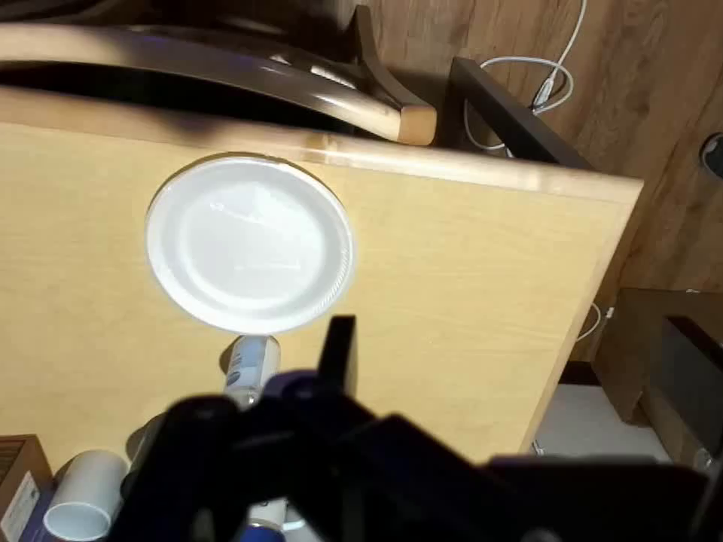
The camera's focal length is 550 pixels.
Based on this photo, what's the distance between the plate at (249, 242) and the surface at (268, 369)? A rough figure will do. 0.15 meters
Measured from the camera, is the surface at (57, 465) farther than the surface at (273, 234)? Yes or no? yes
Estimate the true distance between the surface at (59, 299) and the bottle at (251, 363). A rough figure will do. 0.22 meters
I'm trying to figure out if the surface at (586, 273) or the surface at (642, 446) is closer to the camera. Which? the surface at (586, 273)
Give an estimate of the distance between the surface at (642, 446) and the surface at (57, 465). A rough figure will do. 1.51 meters
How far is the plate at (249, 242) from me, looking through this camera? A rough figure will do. 0.62 meters
